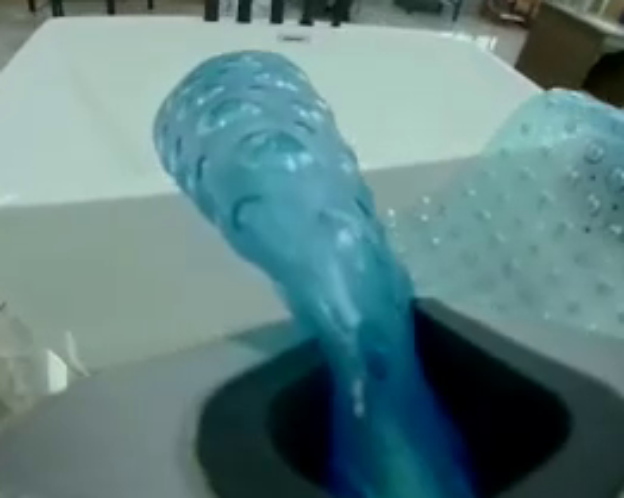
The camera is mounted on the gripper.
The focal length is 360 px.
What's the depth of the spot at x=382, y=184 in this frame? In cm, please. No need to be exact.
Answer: 63 cm
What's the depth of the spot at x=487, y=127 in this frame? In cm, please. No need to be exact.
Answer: 76 cm
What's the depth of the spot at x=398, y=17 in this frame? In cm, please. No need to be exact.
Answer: 282 cm
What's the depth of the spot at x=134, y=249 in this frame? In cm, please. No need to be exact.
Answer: 60 cm
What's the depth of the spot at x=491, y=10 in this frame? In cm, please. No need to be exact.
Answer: 337 cm
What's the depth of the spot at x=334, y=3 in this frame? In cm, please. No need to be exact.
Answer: 243 cm
